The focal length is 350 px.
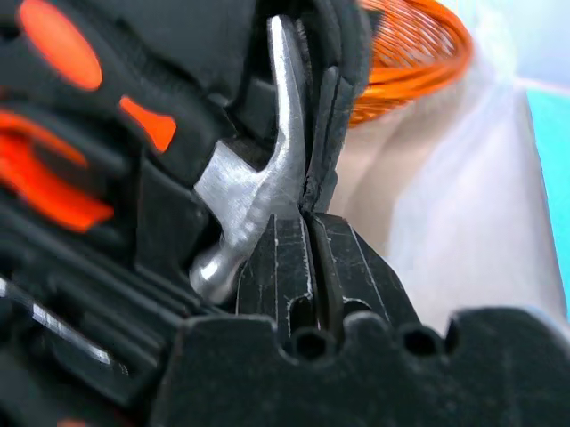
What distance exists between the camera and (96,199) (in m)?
0.151

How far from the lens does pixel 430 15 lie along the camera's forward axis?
29.8 cm

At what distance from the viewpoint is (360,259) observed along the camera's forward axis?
77 mm

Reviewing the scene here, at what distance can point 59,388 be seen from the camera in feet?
0.407

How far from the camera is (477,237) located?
0.216 metres

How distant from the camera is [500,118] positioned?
0.297 meters

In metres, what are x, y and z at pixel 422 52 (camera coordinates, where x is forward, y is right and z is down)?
(0.304, 0.122, -0.139)

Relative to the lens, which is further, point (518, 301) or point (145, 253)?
point (518, 301)

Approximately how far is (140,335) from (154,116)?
0.086 m

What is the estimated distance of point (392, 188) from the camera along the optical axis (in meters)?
0.242

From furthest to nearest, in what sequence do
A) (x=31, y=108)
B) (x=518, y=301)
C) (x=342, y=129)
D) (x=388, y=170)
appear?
(x=388, y=170), (x=518, y=301), (x=31, y=108), (x=342, y=129)

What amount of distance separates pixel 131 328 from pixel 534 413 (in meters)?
0.135

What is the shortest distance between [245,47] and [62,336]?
133mm

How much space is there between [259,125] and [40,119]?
85 millimetres

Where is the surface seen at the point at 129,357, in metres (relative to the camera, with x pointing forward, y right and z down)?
(0.137, -0.060, 0.057)

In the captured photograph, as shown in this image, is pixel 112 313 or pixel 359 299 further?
pixel 112 313

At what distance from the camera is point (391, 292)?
6.9 cm
